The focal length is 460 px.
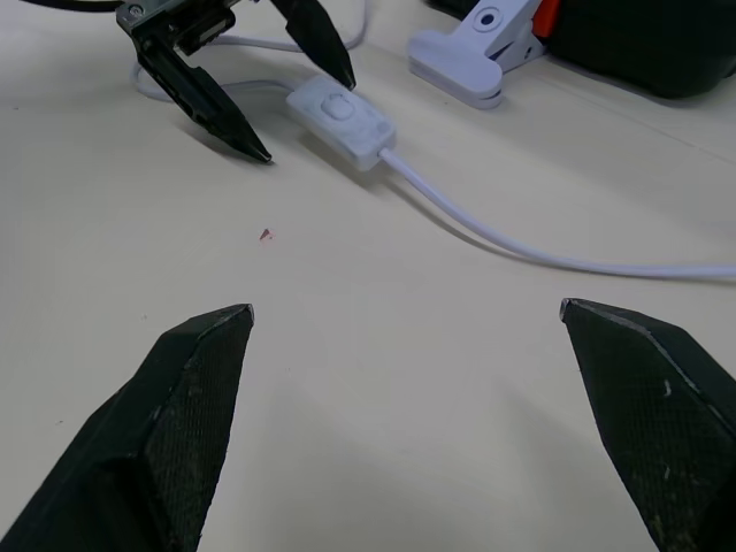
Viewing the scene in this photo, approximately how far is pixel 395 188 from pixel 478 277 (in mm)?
69

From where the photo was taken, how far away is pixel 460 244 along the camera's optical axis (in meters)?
0.21

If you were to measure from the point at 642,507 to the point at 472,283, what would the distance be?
0.426ft

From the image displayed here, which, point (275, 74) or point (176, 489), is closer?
point (176, 489)

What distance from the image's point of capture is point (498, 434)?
0.14m

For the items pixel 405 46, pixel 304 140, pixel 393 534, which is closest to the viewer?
pixel 393 534

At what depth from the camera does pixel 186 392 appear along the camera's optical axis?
6.8 centimetres

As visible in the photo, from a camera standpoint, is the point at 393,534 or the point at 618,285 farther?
the point at 618,285

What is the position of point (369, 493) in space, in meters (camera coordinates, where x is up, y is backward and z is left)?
(-0.060, -0.124, -0.002)

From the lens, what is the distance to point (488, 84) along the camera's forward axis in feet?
0.91

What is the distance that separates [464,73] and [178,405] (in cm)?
27.9

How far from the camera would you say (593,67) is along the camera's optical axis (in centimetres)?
31.2

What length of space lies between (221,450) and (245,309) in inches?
1.16

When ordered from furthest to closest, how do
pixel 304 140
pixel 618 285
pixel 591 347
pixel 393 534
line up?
pixel 304 140 > pixel 618 285 > pixel 393 534 > pixel 591 347

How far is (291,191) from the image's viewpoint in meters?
0.23

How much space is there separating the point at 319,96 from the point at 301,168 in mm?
38

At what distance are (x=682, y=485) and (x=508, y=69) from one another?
12.31 inches

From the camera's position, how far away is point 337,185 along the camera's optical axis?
23.7 centimetres

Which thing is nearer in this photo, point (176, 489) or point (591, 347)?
point (176, 489)

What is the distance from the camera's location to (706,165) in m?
0.26

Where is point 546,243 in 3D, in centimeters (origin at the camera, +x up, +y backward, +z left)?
(1.5, -21.4, -8.7)

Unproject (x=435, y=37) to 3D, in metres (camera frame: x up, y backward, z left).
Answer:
(0.159, -0.300, -0.049)

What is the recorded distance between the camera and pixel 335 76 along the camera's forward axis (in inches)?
10.20
